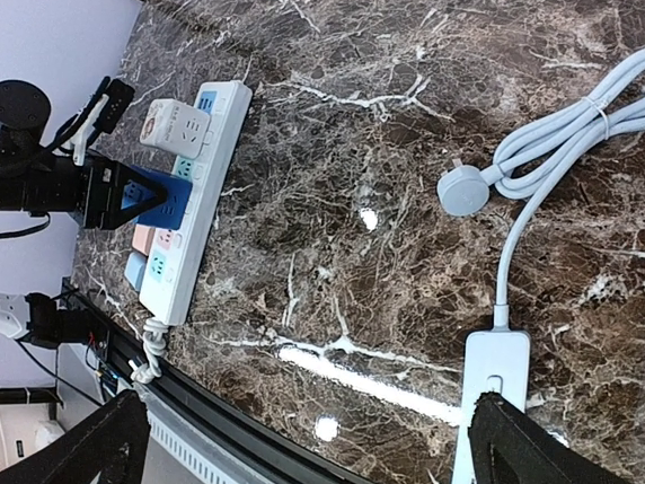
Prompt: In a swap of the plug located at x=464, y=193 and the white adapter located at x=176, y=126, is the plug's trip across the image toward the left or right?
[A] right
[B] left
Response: [B]

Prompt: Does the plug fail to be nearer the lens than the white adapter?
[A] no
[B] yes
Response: [A]

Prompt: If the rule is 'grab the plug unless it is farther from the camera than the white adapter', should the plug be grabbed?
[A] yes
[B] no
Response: [A]

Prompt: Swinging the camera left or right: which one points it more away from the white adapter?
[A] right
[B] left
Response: [A]

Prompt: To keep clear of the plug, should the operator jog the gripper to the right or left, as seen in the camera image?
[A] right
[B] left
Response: [B]

